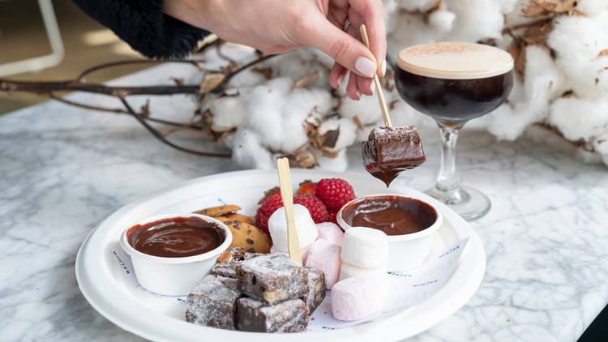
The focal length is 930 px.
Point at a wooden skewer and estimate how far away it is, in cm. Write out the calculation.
Position in the image: (289, 209)
Opposite edges: (281, 158), (296, 262)
Size in the image = √((296 - 281)² + (262 - 158)²) = 105 px
Actual size ≈ 6.7 cm
Depth = focal length · actual size / size in the image = 930 · 6.7 / 105 = 59.3 cm
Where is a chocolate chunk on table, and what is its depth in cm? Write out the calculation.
Position in the image: (271, 316)
Opposite edges: (237, 315), (307, 317)
Size in the image = √((307 - 237)² + (317 - 315)²) = 70 px
Actual size ≈ 4.1 cm
Depth = focal length · actual size / size in the image = 930 · 4.1 / 70 = 54.5 cm
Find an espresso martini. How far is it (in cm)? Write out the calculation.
Position in the image: (455, 102)
Opposite edges: (451, 42), (464, 217)
Size in the image = √((464 - 451)² + (217 - 42)²) = 175 px
Actual size ≈ 12.7 cm
Depth = focal length · actual size / size in the image = 930 · 12.7 / 175 = 67.5 cm
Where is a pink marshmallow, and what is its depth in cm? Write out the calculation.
Position in the image: (358, 297)
Opposite edges: (331, 309), (387, 284)
Size in the image = √((387 - 331)² + (309 - 284)²) = 61 px
Actual size ≈ 3.7 cm
Depth = focal length · actual size / size in the image = 930 · 3.7 / 61 = 56.4 cm
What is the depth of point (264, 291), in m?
0.540
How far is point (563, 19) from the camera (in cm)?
70.3
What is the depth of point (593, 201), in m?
0.712
